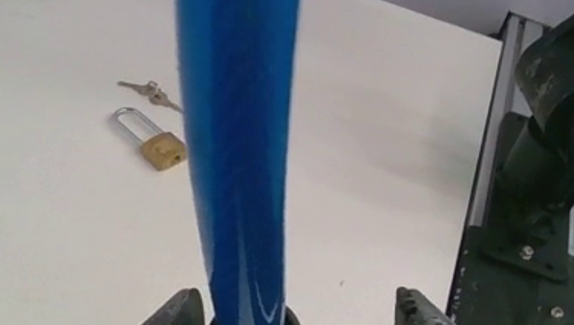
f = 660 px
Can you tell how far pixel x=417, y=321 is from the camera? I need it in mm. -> Approx. 117 mm.
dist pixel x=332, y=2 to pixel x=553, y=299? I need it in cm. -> Approx. 42.1 cm.
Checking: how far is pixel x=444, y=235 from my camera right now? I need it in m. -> Approx. 0.523 m.
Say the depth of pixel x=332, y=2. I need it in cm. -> Approx. 75.9 cm.
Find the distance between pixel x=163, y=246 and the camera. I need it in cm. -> Approx. 46.8 cm.
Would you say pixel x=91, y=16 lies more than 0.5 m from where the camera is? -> Yes.
